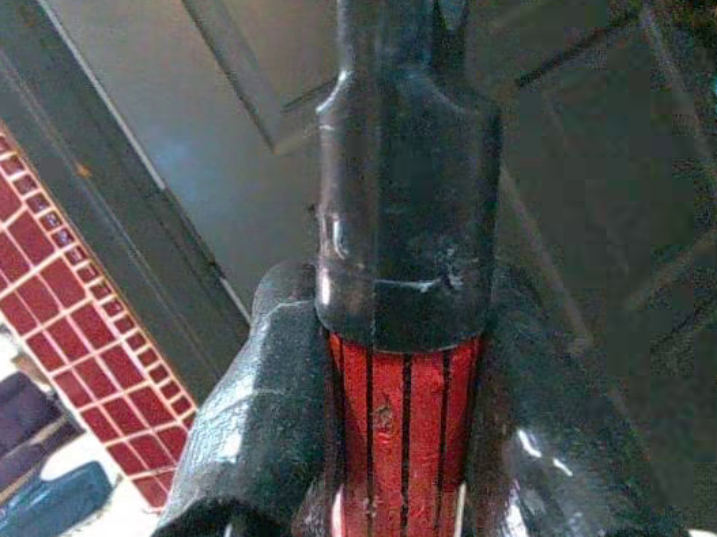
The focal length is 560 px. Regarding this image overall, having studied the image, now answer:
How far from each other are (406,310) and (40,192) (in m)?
0.595

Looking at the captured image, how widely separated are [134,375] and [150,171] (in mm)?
220

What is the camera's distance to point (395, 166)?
0.199ft

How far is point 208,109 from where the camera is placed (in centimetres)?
59.7

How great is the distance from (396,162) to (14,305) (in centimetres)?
68.6

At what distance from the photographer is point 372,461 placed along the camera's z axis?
0.254ft

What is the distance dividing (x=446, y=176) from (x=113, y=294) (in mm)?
581

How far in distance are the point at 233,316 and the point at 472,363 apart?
1.834 feet

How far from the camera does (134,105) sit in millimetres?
568

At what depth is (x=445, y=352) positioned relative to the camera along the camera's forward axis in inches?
2.67

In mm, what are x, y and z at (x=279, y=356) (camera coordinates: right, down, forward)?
(-9, 11, 66)

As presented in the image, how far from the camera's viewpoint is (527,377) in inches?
2.52

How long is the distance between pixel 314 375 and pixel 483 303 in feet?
0.074

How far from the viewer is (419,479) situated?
0.256 ft

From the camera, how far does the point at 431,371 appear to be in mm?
68

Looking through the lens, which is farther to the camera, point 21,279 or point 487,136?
point 21,279

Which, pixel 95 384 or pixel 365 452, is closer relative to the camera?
pixel 365 452

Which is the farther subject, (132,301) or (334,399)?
(132,301)

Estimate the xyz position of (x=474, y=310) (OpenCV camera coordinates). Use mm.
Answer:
(14, 5, 68)

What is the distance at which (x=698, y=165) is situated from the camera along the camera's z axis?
846 millimetres

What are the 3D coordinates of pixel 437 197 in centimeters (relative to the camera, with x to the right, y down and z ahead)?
(0.9, -0.8, 6.1)
